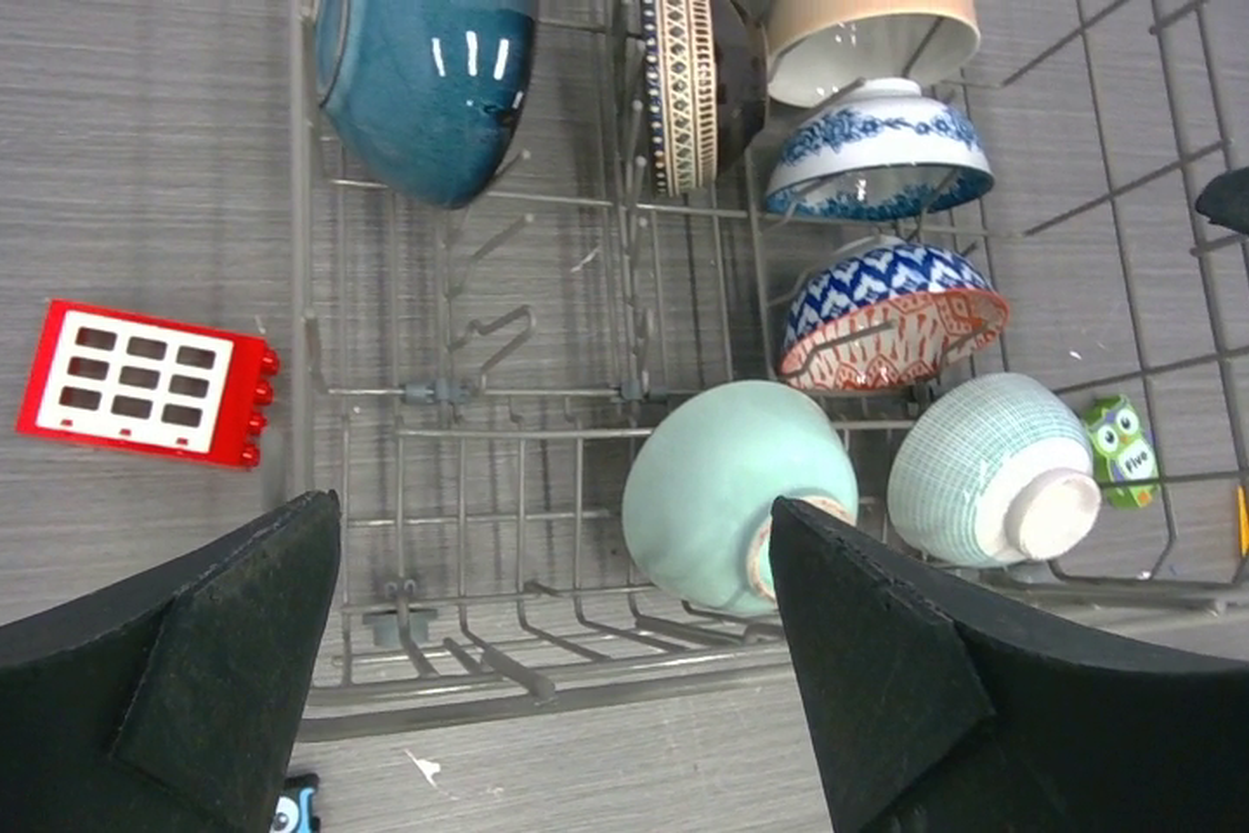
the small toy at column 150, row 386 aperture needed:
0.063 m.
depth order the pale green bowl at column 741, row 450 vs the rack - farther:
The rack.
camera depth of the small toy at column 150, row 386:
0.346 m.
